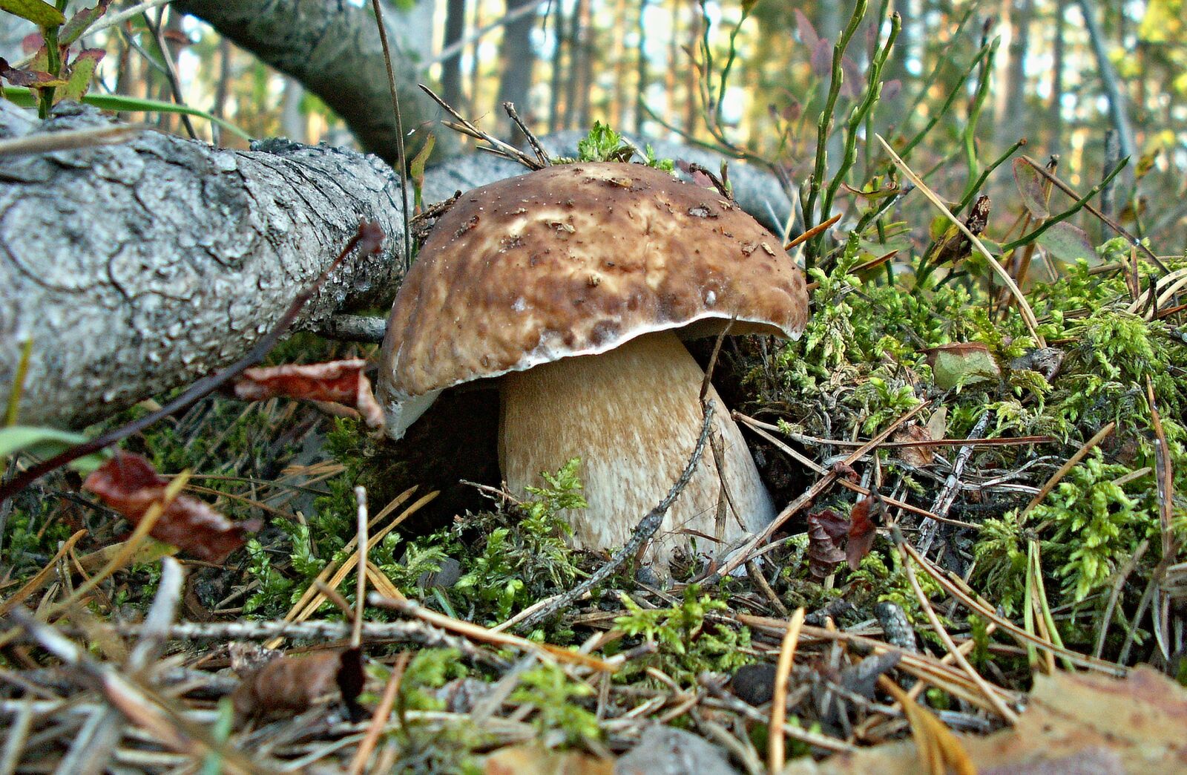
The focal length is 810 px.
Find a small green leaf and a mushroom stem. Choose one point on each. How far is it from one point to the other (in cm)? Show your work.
Small green leaf: pixel (421, 168), depth ≈ 24.3 cm
Mushroom stem: pixel (632, 446), depth ≈ 22.9 cm
Difference in the image plane ≈ 10.3 cm
Depth difference = 24.3 - 22.9 = 1.4 cm
Distance = sqrt(difference in the image plane^2 + depth difference^2) = sqrt(10.3^2 + 1.4^2) = 10.4 cm
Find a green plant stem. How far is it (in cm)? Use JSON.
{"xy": [857, 122], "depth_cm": 24.6}
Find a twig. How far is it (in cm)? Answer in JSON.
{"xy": [492, 635], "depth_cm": 17.3}
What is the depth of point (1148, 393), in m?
0.218
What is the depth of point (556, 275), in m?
0.192
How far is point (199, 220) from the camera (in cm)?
18.1
